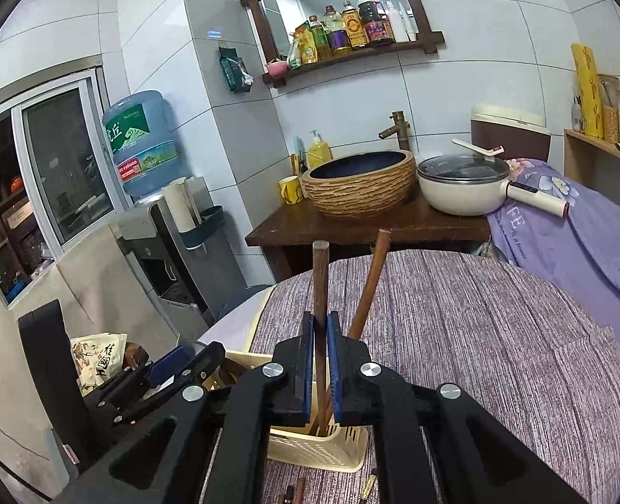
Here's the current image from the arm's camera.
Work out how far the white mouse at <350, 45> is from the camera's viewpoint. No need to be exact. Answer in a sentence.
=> I can't answer that: there isn't a white mouse in the photo.
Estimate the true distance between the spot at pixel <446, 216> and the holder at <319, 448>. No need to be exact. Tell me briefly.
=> About 67 centimeters apart.
